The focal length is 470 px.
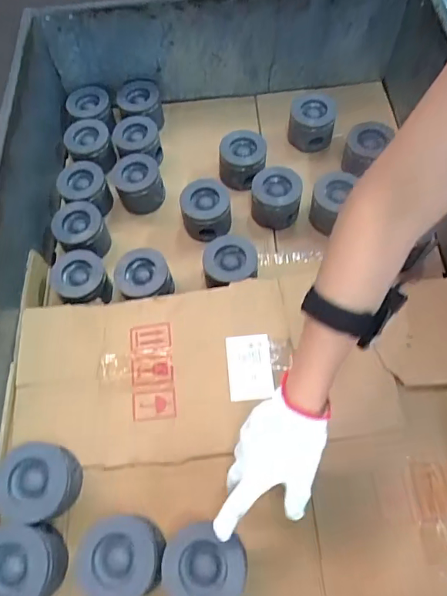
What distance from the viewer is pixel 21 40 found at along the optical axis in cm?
77.8

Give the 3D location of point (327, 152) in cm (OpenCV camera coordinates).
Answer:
(22.2, -31.0, 99.6)

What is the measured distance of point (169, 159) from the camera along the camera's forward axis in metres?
1.07

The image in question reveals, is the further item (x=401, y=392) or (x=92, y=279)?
(x=92, y=279)

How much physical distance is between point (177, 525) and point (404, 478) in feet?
0.98

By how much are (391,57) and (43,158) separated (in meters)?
0.79

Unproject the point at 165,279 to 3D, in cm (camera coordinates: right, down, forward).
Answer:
(-9.9, -3.2, 79.7)

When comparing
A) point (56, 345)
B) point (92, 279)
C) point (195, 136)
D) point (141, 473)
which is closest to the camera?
point (141, 473)

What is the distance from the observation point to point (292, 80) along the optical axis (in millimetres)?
1020

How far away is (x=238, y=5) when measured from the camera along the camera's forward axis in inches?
34.59

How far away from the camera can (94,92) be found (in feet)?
3.17

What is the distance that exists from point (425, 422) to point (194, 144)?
0.74m

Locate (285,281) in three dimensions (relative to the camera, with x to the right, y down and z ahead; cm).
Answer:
(9.5, -2.7, 73.3)

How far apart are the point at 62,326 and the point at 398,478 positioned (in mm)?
517

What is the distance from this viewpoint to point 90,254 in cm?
81.0

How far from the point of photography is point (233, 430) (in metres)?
0.65

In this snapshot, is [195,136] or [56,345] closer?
[56,345]

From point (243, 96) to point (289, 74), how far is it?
0.433 ft

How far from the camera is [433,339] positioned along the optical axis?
2.255 ft

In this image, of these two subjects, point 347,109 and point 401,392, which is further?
point 347,109

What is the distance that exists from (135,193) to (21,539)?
58.0cm

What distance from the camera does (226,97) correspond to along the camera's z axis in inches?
42.63

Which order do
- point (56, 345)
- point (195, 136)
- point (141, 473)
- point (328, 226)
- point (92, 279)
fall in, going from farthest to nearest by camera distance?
1. point (195, 136)
2. point (328, 226)
3. point (92, 279)
4. point (56, 345)
5. point (141, 473)
